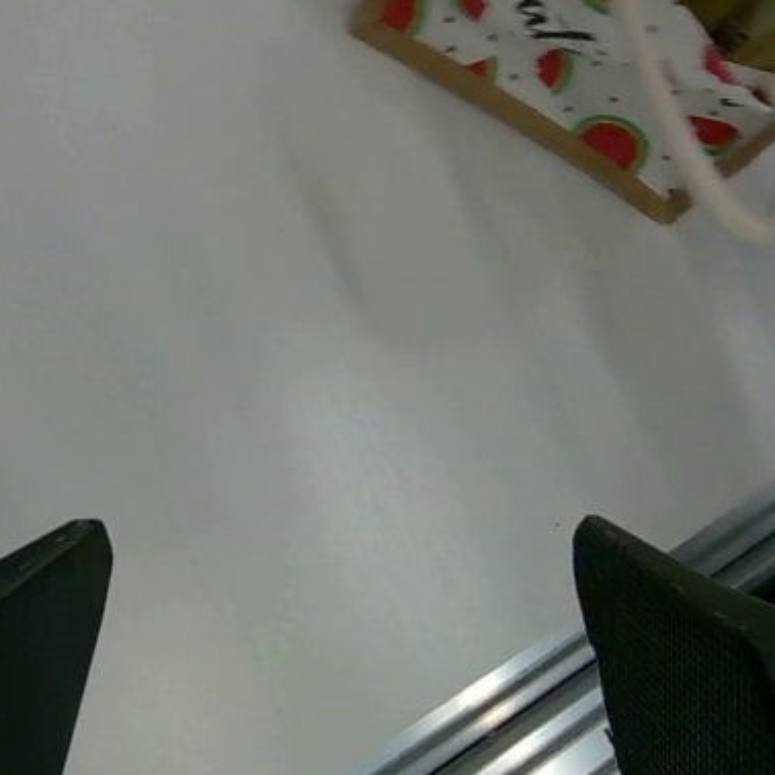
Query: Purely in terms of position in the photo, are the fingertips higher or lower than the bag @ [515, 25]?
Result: lower
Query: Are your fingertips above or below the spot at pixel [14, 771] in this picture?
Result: above
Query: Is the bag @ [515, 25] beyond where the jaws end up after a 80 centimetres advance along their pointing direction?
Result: nope
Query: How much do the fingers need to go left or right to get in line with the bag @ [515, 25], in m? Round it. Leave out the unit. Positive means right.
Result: 0.08
